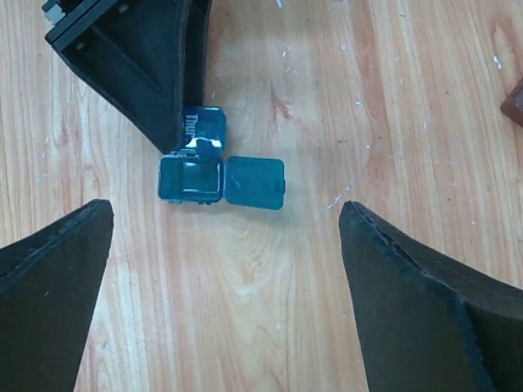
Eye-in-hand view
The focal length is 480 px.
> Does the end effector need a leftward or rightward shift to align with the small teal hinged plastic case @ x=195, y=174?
Left
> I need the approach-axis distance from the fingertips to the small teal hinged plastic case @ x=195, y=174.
Around 9.3 centimeters
